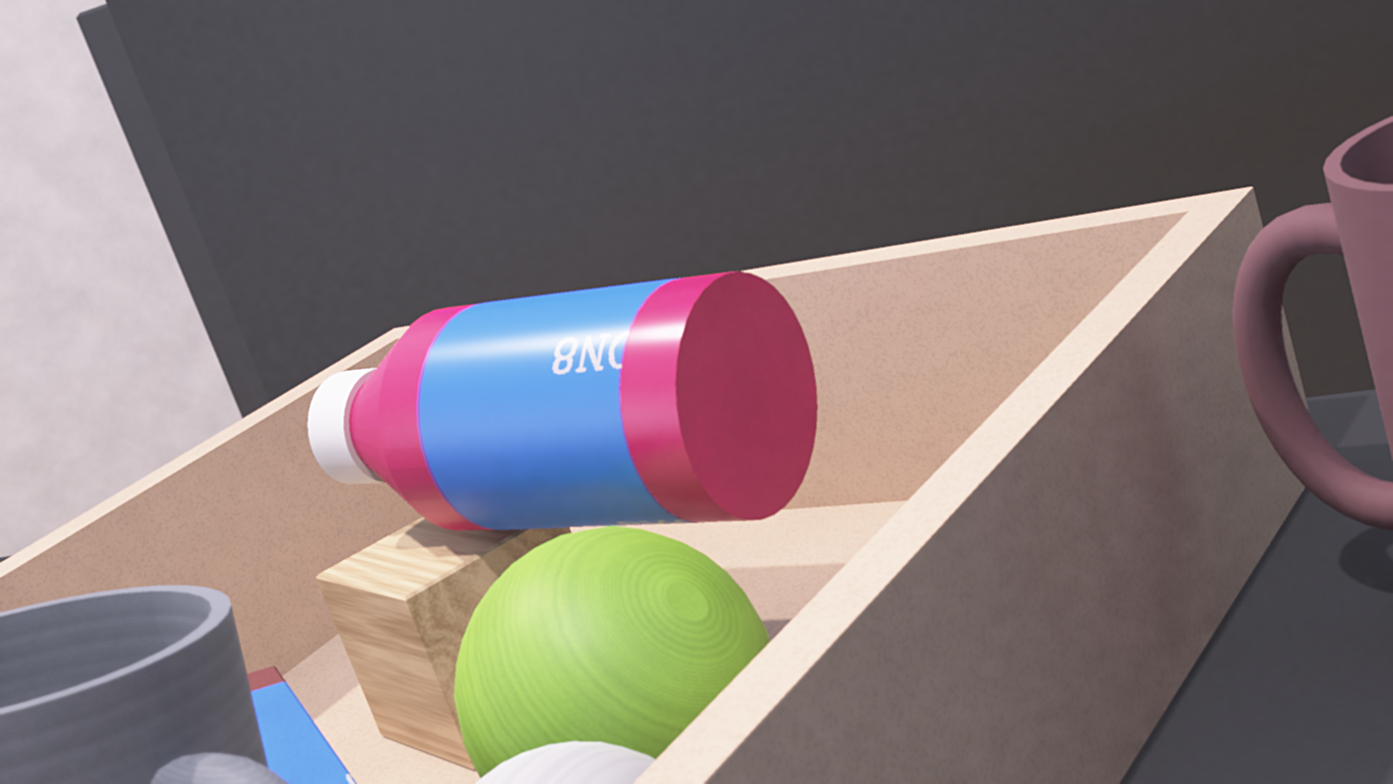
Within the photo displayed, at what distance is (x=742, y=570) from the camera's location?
543mm

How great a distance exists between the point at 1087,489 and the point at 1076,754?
0.052 metres

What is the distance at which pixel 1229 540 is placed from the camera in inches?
17.27

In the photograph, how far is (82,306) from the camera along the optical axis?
2.855 metres

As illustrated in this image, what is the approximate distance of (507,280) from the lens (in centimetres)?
101.8

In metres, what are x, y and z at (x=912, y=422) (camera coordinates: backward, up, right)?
(-0.540, -0.009, 0.061)

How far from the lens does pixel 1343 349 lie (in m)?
0.821

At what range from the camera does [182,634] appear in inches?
12.53

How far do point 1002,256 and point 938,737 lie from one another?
20.4 centimetres

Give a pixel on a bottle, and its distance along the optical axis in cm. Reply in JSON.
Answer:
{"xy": [584, 409], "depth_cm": 42.6}

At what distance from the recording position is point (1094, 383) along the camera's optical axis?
15.33 inches

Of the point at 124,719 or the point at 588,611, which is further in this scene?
the point at 588,611

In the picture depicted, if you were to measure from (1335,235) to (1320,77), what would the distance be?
434 mm

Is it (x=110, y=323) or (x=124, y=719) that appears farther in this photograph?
(x=110, y=323)

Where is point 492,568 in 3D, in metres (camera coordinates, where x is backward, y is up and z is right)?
(-0.476, -0.044, -0.051)

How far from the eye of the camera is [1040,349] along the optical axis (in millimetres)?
509

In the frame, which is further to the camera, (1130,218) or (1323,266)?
(1323,266)

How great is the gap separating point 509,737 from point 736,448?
86mm
